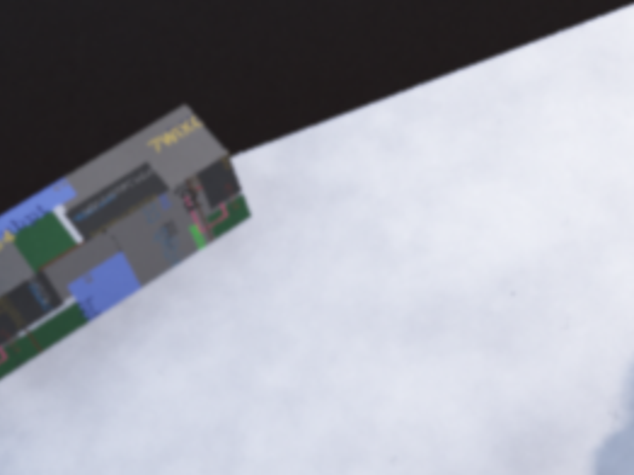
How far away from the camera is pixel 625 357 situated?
50.7cm

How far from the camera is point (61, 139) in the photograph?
35.71 inches

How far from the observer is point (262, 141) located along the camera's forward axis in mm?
975

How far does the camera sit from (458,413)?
507 mm

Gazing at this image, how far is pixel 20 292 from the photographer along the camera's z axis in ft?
1.727

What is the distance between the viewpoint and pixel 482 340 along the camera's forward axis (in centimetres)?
52.4
